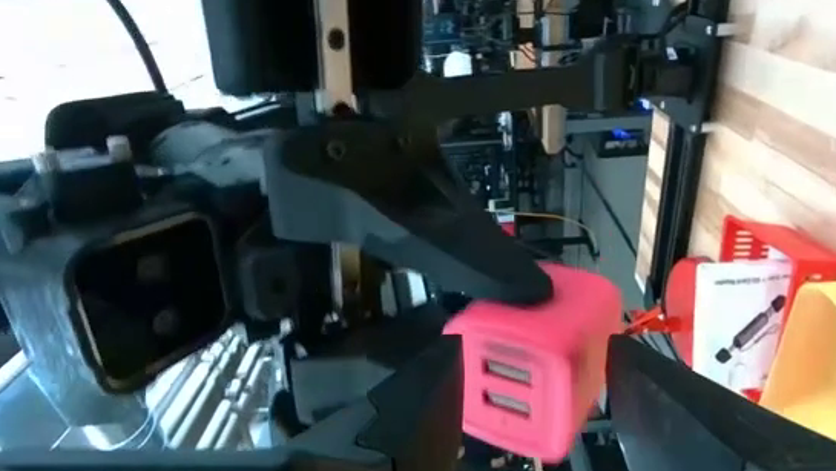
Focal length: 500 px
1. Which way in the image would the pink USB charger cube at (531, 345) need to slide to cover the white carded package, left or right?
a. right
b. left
a
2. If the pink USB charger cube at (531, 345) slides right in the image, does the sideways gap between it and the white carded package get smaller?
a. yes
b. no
a
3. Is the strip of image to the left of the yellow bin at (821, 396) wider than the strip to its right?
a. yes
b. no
a
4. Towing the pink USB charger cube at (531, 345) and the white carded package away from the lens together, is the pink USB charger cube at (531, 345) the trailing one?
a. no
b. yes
b
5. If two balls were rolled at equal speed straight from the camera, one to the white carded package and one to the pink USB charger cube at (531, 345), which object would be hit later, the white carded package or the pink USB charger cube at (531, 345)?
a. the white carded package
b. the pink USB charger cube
a
